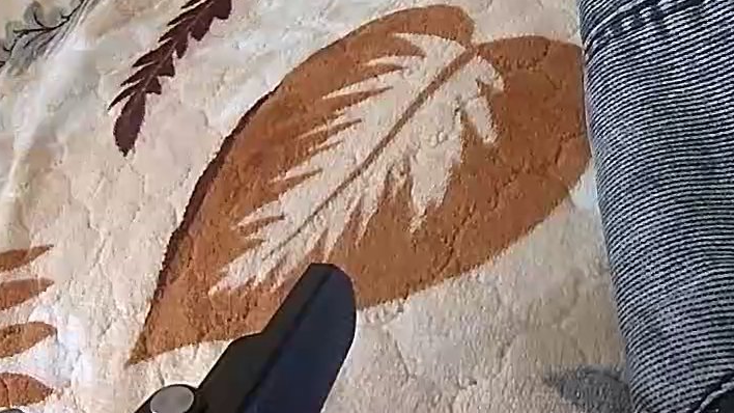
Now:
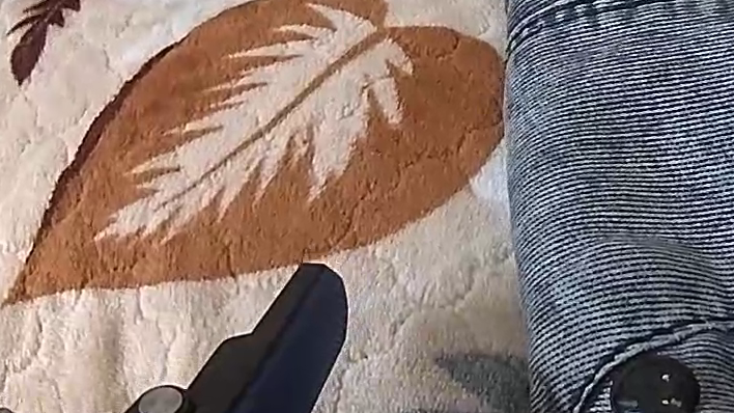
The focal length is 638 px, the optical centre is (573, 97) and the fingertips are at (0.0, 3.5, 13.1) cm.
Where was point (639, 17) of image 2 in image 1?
[704, 9]
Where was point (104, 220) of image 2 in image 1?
[215, 275]
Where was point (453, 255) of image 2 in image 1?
[557, 271]
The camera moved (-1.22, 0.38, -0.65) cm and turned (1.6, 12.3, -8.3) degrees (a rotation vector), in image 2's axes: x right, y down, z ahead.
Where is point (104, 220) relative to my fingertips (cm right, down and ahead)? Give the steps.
Match in image 1: (215, 275)
Lens distortion: too large to triangulate
Depth: about 13.2 cm
Right of the camera: about -12.4 cm
Down from the camera: about 3.2 cm
From the fingertips = (right, down, depth) - fingertips = (-12.4, 3.2, 13.2) - (0.0, 3.5, 13.1) = (-12.4, -0.3, 0.1) cm
Would the fingertips close on that exact spot? no
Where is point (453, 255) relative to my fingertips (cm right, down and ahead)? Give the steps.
Match in image 1: (557, 271)
Lens distortion: small
With the camera's turn undone = (557, 271) rotated by (-1.6, -12.3, 8.3) degrees = (389, 282)
Shift in x = 389 - 453 = -64 px
Pixels from centre = 389 - 573 = -184 px
Depth = (focal length * move right - pixels from centre * move ahead) / shift = (638 * (-1.22) - (-184) * (-0.65)) / (-64) = (-778.36 - 119.6) / (-64) = -897.96 / (-64) = 14.0 cm
Right of the camera = (x - centre x) * depth / focal length = (453 - 573) * 14.0 / 638 = -2.6 cm
Down from the camera = (y - centre y) * depth / focal length = (255 - 97) * 14.0 / 638 = 3.5 cm
From the fingertips = (right, down, depth) - fingertips = (-2.6, 3.5, 14.0) - (0.0, 3.5, 13.1) = (-2.6, 0.0, 0.9) cm
Would the fingertips close on that exact spot? maybe
